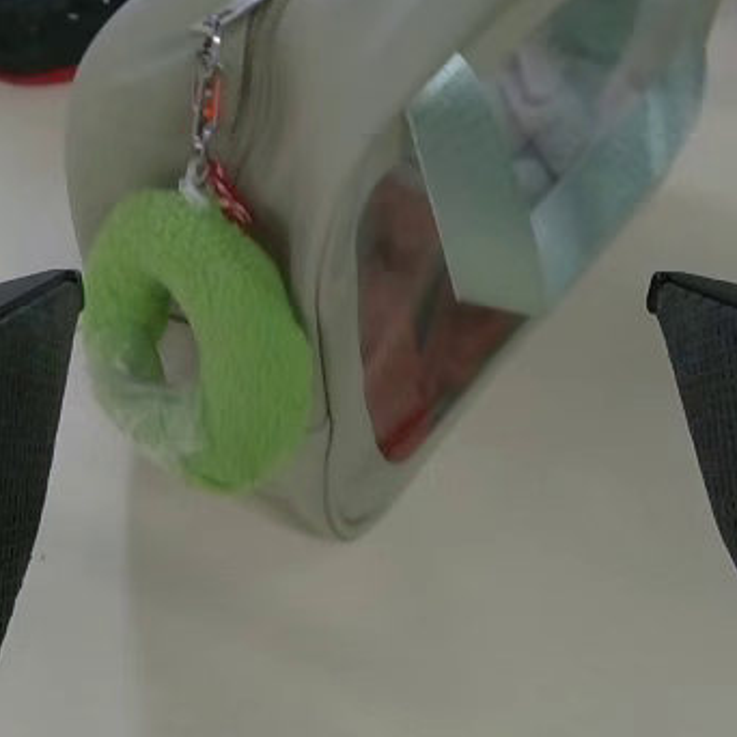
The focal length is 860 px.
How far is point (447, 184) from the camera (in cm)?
19.6
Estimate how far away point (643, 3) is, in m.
0.270
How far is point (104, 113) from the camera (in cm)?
19.3
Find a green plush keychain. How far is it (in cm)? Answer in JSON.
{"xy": [205, 332], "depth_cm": 17.5}
